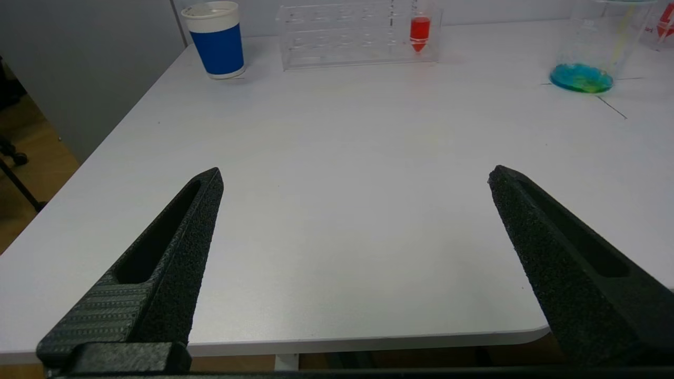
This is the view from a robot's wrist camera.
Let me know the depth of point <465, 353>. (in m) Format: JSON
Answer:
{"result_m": 0.217}
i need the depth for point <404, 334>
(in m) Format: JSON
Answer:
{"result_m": 0.208}
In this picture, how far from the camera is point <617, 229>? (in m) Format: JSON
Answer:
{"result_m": 0.258}
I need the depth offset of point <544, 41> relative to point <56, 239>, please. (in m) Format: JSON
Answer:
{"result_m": 0.264}
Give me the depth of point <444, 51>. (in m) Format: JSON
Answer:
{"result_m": 0.544}
